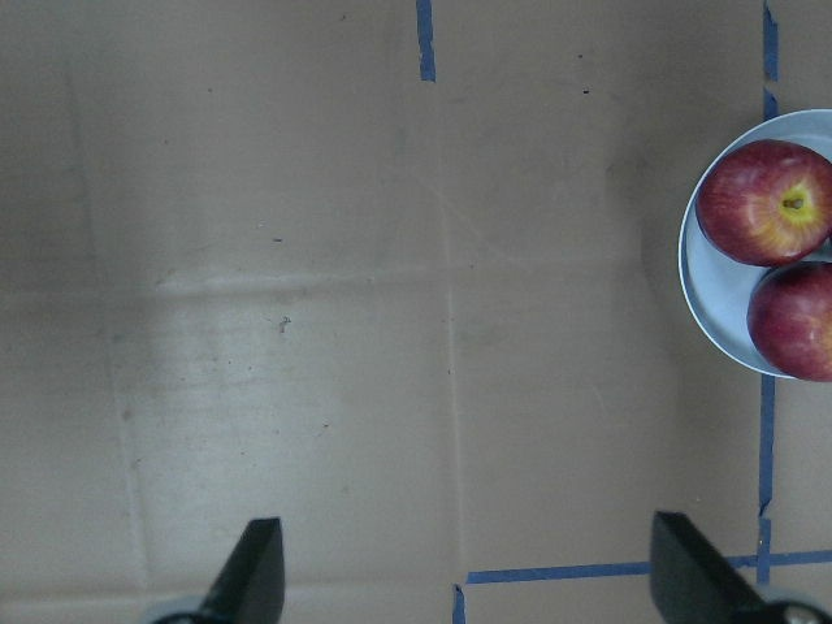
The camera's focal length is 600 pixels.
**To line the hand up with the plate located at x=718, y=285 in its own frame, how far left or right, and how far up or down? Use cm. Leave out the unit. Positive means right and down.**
(19.9, -5.2)

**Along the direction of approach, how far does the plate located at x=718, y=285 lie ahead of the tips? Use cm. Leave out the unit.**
27.1

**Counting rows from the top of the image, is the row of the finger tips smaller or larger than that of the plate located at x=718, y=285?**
larger

